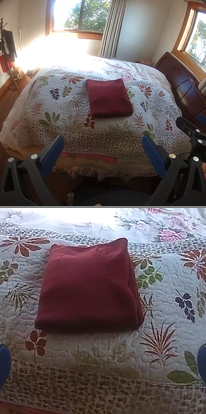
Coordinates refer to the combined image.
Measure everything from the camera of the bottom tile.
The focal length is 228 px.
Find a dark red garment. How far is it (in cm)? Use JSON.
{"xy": [90, 288], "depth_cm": 51.7}
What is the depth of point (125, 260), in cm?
56.5
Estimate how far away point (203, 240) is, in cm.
78.7
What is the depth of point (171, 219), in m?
1.238
